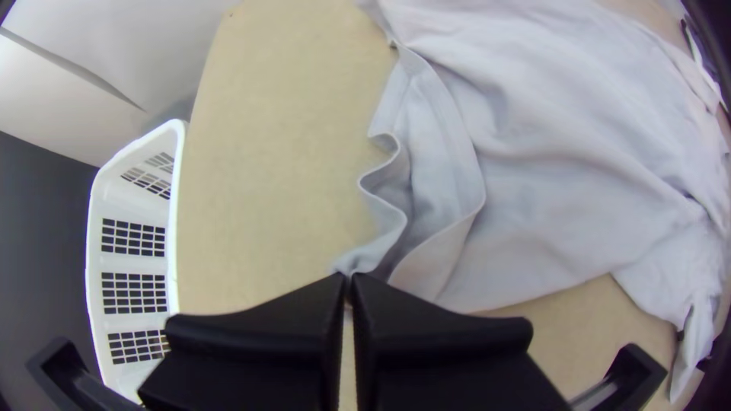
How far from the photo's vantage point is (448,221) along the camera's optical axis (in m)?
0.151

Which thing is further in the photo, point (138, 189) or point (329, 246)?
point (138, 189)

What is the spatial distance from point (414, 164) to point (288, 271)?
12.6cm

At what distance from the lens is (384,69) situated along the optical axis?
20.9 cm

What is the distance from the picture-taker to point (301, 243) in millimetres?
204

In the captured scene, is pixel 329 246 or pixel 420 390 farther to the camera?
pixel 329 246

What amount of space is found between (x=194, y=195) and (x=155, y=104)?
51.9 centimetres

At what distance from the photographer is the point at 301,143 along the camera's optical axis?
0.724 ft

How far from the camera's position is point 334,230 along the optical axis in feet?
0.649

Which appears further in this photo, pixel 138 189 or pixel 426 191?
pixel 138 189

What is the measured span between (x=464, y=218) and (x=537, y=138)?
0.250 feet

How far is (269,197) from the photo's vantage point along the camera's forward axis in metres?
0.221

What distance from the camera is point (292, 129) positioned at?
22.7 cm

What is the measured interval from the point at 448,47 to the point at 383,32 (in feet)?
0.274

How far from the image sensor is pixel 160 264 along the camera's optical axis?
0.551 metres

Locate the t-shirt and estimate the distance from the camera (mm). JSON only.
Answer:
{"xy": [534, 197], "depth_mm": 135}

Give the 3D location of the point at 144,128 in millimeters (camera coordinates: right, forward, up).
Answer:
(-647, 623, 263)

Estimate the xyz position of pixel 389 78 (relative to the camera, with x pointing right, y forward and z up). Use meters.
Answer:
(0.036, 0.202, 0.113)
